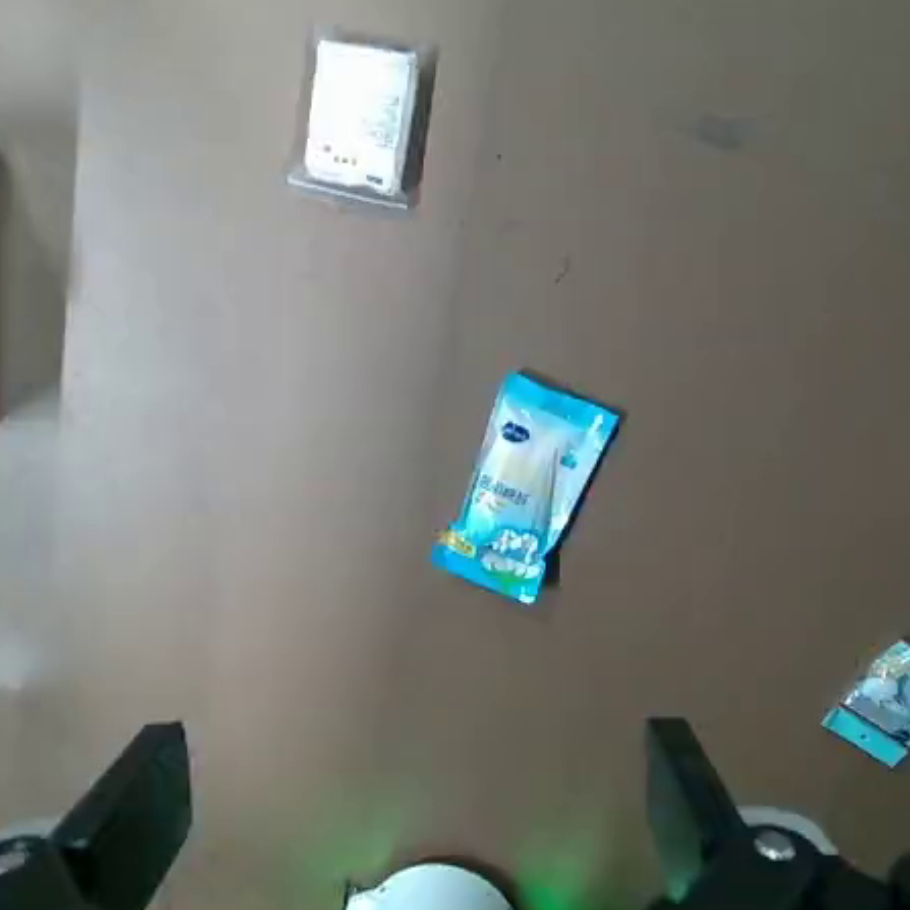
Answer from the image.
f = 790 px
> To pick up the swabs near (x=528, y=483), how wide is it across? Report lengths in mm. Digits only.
89
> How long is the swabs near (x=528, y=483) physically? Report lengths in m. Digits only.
0.177
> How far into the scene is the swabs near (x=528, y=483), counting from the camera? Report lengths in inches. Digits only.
25.0
